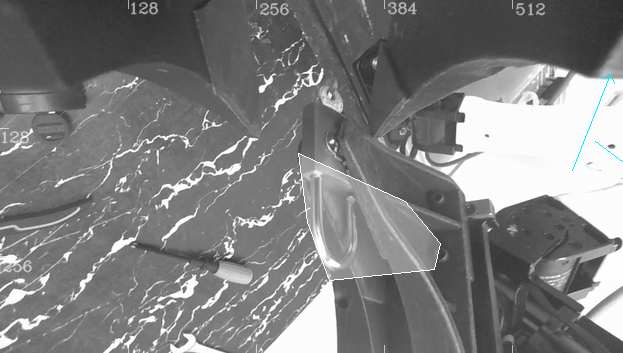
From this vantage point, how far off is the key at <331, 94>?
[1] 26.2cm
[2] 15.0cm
2
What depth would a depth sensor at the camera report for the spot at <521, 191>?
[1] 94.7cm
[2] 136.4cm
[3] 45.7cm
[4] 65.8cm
4
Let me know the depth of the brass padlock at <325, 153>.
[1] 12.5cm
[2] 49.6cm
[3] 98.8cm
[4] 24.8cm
1
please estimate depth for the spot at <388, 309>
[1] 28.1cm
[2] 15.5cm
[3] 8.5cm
2
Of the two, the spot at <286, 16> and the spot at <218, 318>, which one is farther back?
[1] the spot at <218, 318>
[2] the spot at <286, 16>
1
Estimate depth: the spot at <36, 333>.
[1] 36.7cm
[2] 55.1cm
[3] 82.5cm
1
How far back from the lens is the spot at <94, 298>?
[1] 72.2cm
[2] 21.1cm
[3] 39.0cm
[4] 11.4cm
3
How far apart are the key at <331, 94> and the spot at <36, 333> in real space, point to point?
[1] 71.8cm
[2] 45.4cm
2
